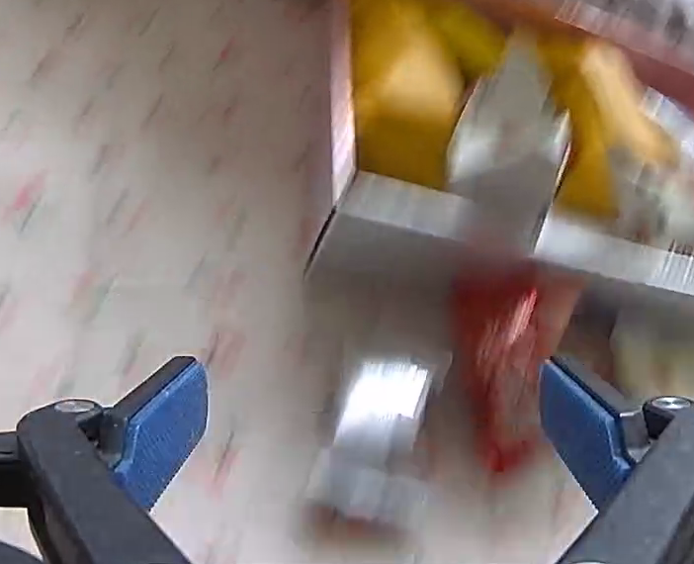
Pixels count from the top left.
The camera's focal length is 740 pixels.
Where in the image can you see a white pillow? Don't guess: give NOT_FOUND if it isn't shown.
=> NOT_FOUND
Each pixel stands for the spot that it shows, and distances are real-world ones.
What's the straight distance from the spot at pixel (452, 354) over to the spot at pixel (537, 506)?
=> 6.7 centimeters
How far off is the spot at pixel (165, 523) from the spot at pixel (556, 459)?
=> About 14.4 centimeters apart.
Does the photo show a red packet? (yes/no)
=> yes
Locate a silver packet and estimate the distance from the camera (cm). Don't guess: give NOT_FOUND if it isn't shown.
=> (375, 436), 22.9 centimeters
